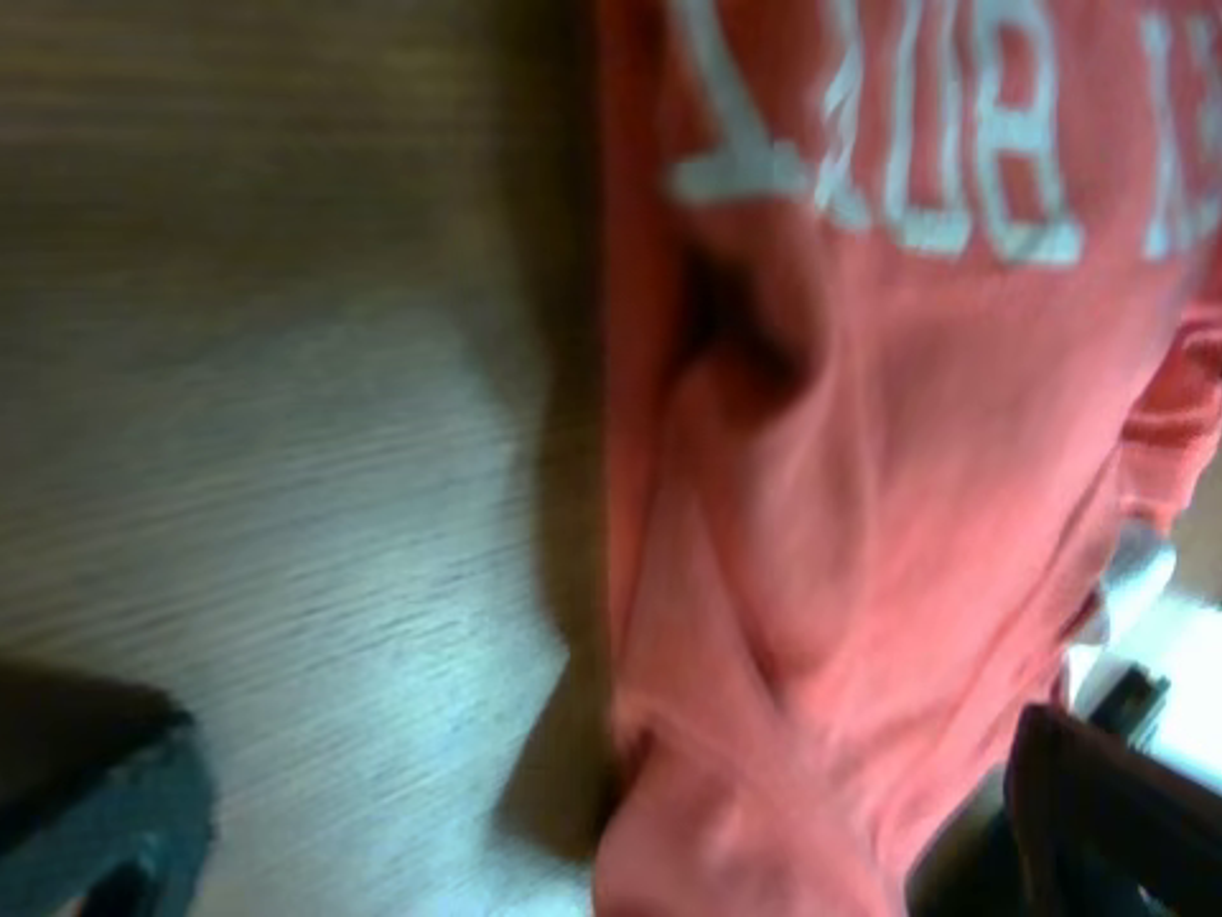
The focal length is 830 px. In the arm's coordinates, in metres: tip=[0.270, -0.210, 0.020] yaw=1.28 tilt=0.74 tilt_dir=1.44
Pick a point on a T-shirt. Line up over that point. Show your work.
T-shirt: at (981, 368)
Where the gripper would land: (443, 628)
Gap right in the picture: about 0.093 m
Gap up in the picture: about 0.030 m
Picture right, in the arm's axes = (cos(yaw), sin(yaw)) = (cos(1.28), sin(1.28)) = (0.287, 0.958)
Picture up, in the arm's axes = (-sin(yaw), cos(yaw)) = (-0.958, 0.287)
Move = gap right * picture right + gap up * picture up = 0.093 * (0.287, 0.958) + 0.030 * (-0.958, 0.287) = (-0.002, 0.098) m
Target = tip + move = (0.270, -0.210) + (-0.002, 0.098) = (0.268, -0.112) m
Distance to move = sqrt((-0.002)^2 + 0.098^2) = 0.098 m
Already lined up (within 0.02 m)? 0.098 >= 0.02, so no
